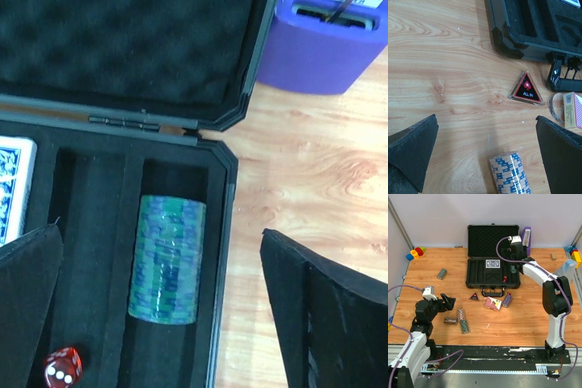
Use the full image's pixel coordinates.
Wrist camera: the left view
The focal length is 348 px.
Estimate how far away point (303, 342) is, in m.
0.098
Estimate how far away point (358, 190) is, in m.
0.274
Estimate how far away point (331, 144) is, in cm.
27.6
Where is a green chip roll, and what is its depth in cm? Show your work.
Location: (166, 271)
Edges: (161, 323), (174, 196)
Apparent size = √((174 - 161)² + (323 - 196)²) = 128 px
Physical size ≈ 6.9 cm
Depth = focal length × physical size / apparent size = 348 × 6.9 / 128 = 18.8 cm
